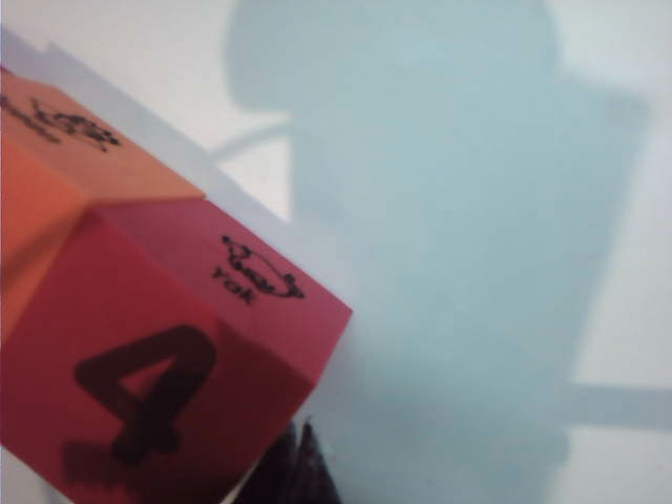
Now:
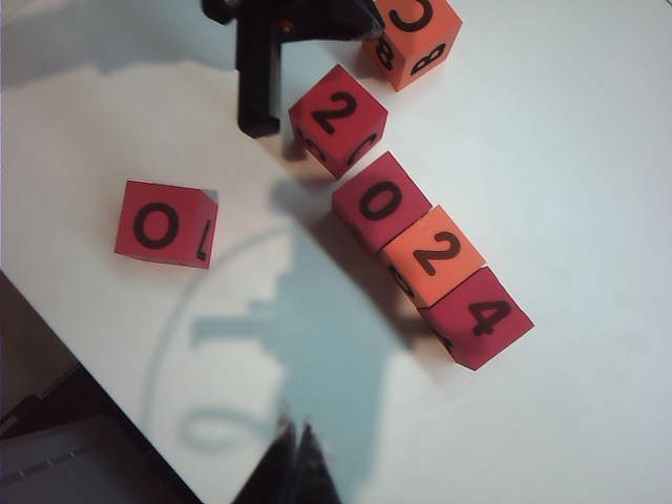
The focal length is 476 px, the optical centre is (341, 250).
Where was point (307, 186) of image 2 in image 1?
out of view
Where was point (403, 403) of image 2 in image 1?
out of view
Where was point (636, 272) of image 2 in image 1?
[657, 0]
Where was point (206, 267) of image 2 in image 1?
out of view
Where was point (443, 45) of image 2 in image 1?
out of view
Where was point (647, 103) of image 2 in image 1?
out of view
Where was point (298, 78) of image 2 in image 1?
out of view
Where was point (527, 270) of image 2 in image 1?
[322, 110]
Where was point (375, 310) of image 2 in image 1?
out of view
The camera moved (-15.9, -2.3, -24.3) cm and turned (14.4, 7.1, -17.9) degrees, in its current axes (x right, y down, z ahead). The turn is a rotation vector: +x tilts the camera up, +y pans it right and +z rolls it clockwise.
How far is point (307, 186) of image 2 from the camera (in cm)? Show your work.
In image 1: out of view, so can't triangulate
Estimated depth ≈ 37.9 cm
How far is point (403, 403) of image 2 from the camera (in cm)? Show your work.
In image 1: out of view, so can't triangulate
Estimated depth ≈ 36.0 cm
